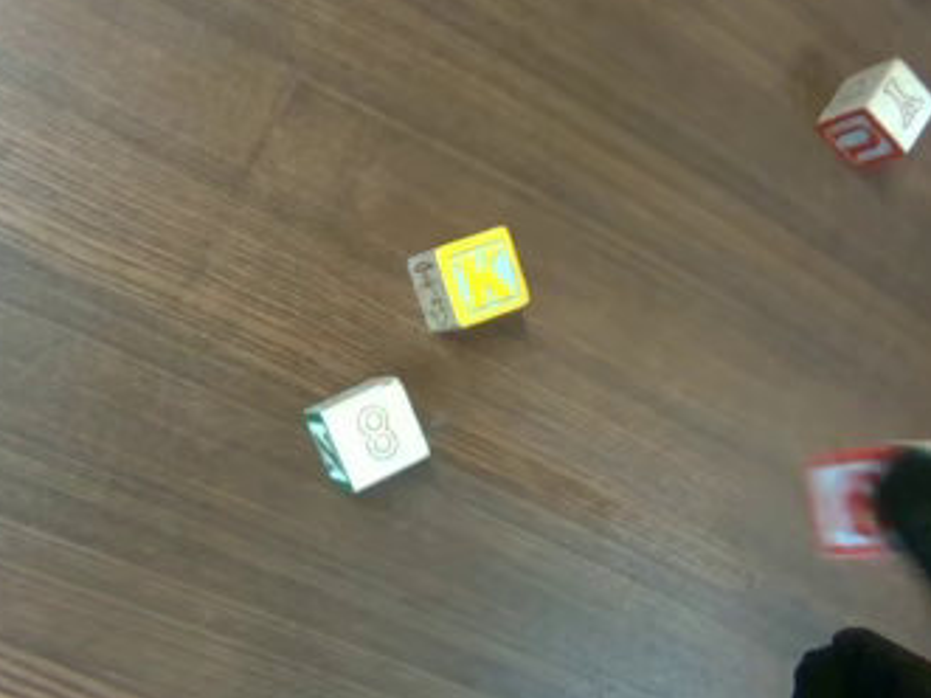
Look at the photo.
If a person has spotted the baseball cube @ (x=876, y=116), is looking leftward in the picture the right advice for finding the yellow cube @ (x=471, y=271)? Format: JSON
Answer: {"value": "yes"}
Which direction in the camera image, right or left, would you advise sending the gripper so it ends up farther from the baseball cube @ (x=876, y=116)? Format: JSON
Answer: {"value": "left"}
